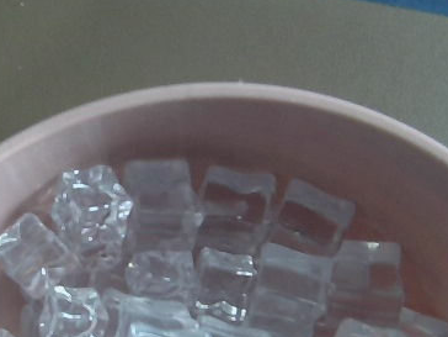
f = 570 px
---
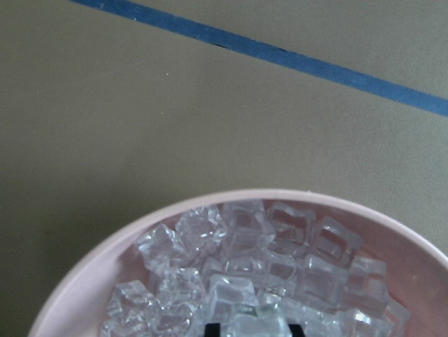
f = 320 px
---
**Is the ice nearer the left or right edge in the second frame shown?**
right

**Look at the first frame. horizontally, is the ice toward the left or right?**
left

